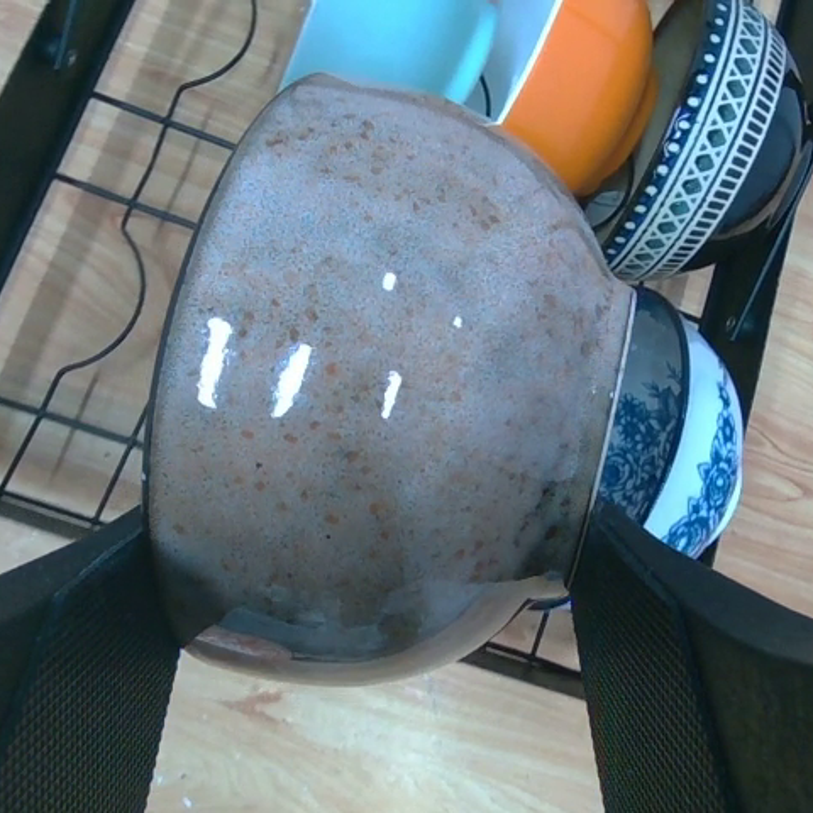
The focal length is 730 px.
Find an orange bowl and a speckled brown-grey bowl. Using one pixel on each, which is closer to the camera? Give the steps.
Orange bowl: at (580, 88), depth: about 23.2 cm
Speckled brown-grey bowl: at (385, 380), depth: about 9.9 cm
Depths: 9.9 < 23.2
Closer to the camera: speckled brown-grey bowl
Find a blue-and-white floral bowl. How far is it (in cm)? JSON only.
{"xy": [669, 478], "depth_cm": 20.3}
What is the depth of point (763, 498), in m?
0.341
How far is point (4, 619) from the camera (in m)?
0.080
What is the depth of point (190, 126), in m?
0.317
